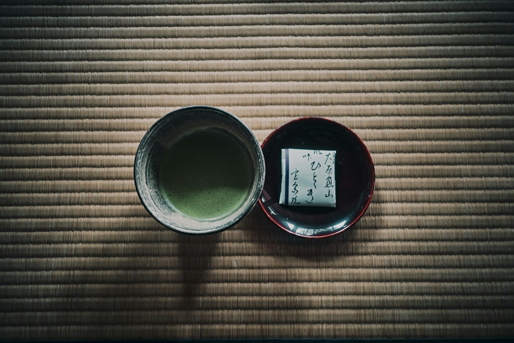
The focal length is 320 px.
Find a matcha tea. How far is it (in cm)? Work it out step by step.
Location: (205, 175)
Edge pixels: (159, 173), (252, 177)
Size in the image = sqrt((252 - 159)**2 + (177 - 173)**2) = 93 px
Physical size ~ 8.8 cm
Depth = focal length * physical size / size in the image = 320 * 8.8 / 93 = 30.3 cm
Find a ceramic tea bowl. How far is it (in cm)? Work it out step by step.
Location: (173, 135)
Edge pixels: (144, 205), (244, 124)
Size in the image = sqrt((244 - 144)**2 + (205 - 124)**2) = 129 px
Physical size ~ 11.6 cm
Depth = focal length * physical size / size in the image = 320 * 11.6 / 129 = 28.8 cm
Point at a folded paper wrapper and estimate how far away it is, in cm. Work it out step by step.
Location: (308, 177)
Edge pixels: (304, 149), (312, 205)
Size in the image = sqrt((312 - 304)**2 + (205 - 149)**2) = 57 px
Physical size ~ 6.0 cm
Depth = focal length * physical size / size in the image = 320 * 6.0 / 57 = 33.7 cm
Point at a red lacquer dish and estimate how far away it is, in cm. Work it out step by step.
Location: (345, 176)
Edge pixels: (314, 117), (324, 236)
Size in the image = sqrt((324 - 314)**2 + (236 - 117)**2) = 119 px
Physical size ~ 12.7 cm
Depth = focal length * physical size / size in the image = 320 * 12.7 / 119 = 34.2 cm
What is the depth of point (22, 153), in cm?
36.1
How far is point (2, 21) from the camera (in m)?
0.381
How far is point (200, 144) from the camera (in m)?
0.313
